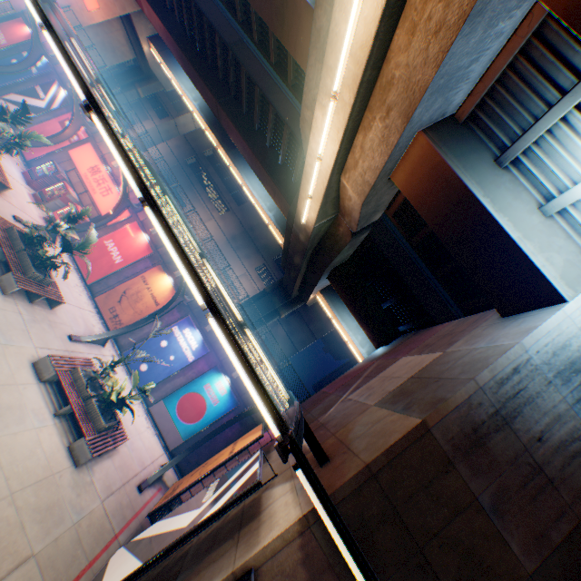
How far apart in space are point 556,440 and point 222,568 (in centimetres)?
724

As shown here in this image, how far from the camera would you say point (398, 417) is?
272 inches

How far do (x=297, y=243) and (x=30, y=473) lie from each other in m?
14.9

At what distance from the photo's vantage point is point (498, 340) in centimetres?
754

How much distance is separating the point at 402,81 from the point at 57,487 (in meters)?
14.4

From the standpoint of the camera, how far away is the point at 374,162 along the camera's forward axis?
927 centimetres

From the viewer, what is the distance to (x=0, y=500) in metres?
6.84

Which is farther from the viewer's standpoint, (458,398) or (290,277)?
(290,277)

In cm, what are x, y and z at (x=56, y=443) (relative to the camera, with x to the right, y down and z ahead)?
(-748, 490, 930)

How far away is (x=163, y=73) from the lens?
112 ft

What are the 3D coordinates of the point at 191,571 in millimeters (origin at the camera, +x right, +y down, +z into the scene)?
(-2066, 5841, 6039)

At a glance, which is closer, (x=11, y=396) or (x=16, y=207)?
(x=11, y=396)

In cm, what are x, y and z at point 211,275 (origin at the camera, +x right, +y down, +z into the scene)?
(-222, -42, 812)

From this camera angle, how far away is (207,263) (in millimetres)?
8133

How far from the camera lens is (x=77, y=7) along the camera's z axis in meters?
25.3

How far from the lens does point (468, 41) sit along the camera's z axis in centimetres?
590

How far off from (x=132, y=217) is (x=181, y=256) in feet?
57.9

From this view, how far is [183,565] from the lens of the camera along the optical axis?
6.53 metres

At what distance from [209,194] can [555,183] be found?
43946mm

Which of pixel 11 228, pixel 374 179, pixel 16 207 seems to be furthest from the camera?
pixel 16 207

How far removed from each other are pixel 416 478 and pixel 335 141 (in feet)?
30.8

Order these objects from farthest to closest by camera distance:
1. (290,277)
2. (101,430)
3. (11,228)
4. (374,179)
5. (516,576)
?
(290,277)
(11,228)
(101,430)
(374,179)
(516,576)

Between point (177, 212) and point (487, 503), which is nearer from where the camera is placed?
point (487, 503)
